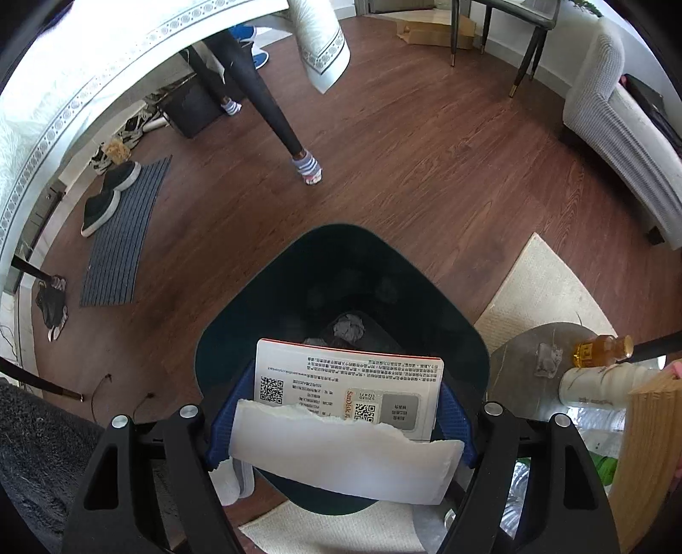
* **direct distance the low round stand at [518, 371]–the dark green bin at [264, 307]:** 0.365 m
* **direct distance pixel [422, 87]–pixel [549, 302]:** 0.812 m
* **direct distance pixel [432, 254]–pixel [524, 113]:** 0.785 m
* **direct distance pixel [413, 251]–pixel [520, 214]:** 0.316 m
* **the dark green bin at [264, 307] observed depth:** 0.281 m
